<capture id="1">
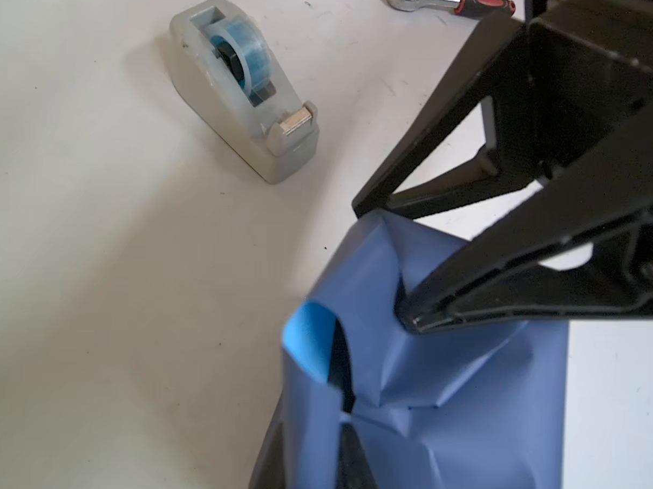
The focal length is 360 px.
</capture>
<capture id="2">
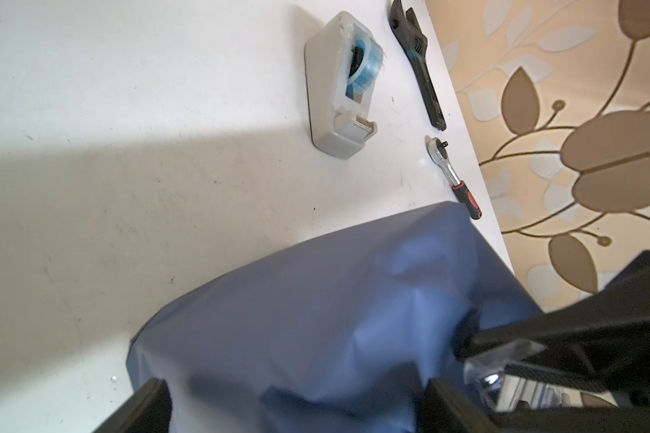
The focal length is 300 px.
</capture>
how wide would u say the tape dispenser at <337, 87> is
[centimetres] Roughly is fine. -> Roughly 7 centimeters
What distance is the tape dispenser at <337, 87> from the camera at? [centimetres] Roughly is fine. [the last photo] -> Roughly 27 centimeters
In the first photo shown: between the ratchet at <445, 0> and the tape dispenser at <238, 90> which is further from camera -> The ratchet
